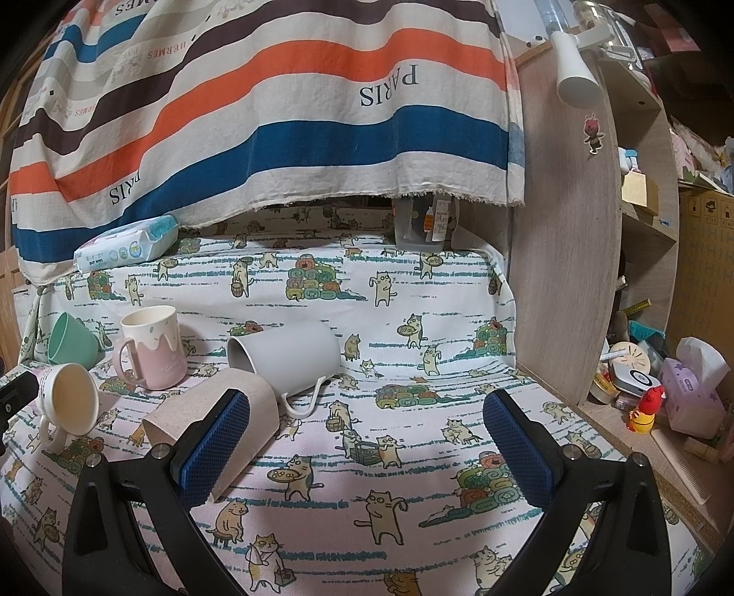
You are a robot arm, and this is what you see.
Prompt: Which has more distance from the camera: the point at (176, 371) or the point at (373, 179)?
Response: point at (373, 179)

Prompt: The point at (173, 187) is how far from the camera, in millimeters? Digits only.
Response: 361

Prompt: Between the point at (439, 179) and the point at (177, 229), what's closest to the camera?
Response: point at (439, 179)

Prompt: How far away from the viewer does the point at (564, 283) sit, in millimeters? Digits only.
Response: 296

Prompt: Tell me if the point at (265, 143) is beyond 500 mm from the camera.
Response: No.

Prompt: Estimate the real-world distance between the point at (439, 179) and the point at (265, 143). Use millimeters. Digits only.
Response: 222

